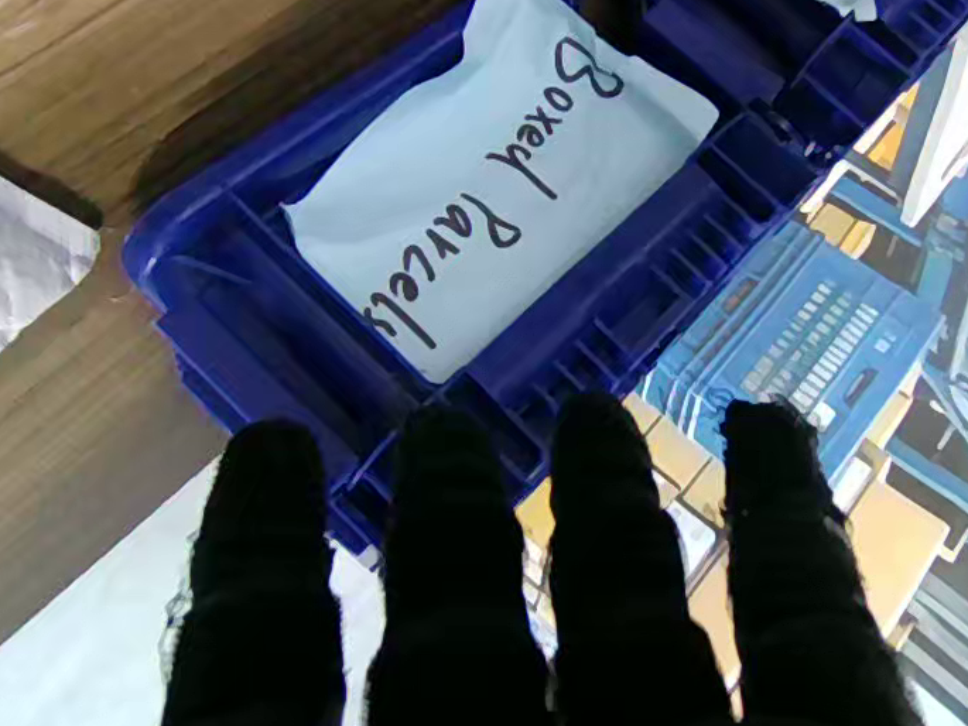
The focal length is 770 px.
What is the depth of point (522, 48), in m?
0.27
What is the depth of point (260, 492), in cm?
10.1
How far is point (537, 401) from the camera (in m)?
0.23
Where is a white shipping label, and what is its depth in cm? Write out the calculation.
Position in the image: (526, 146)
Opposite edges: (368, 321), (605, 44)
Span in the image = √((605 - 368)² + (321 - 44)²) = 365 px
Actual span ≈ 12.6 cm
Distance = focal length × actual span / span in the image = 770 × 12.6 / 365 = 26.6 cm
